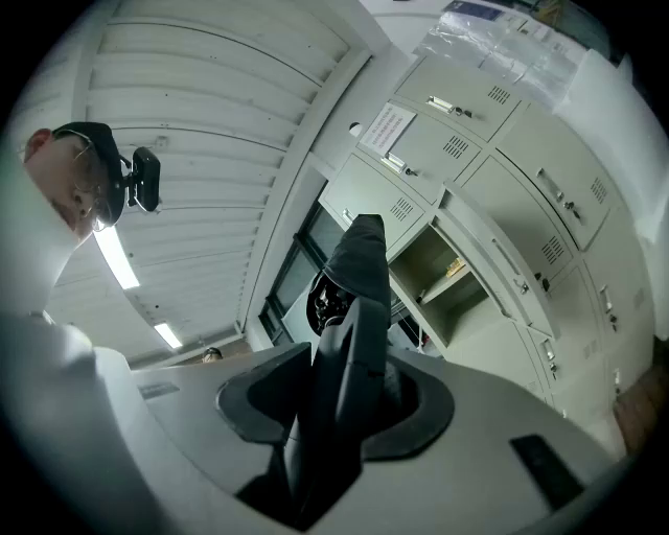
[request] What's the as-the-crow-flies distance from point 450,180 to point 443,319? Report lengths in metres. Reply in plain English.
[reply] Roughly 0.68 metres in a straight line.
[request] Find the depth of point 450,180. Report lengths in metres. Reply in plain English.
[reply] The camera is 0.25 metres from point 450,180.
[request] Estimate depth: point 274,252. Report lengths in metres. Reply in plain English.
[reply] I'd say 2.06 metres.
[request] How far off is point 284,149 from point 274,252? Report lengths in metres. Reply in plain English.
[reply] Close to 1.26 metres.
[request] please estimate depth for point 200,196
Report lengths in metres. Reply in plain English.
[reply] Roughly 1.15 metres.
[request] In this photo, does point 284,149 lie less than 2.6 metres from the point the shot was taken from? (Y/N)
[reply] Y
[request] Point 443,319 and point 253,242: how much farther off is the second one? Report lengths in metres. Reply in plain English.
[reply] Approximately 1.39 metres.
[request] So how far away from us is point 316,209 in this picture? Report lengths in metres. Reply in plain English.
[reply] Roughly 1.81 metres from the viewpoint.
